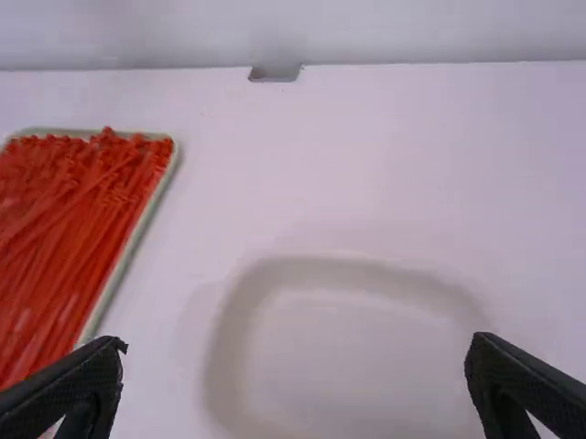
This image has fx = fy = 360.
gripper has to go left to reach the dish at pixel column 348, row 338?
No.
How far forward is the dish at pixel column 348, row 338, measured from the fingertips along where the gripper points in cm? Reply in plain English.
Depth-wise, along the approach, the dish at pixel column 348, row 338 lies in front of the fingers by 13.3 cm.
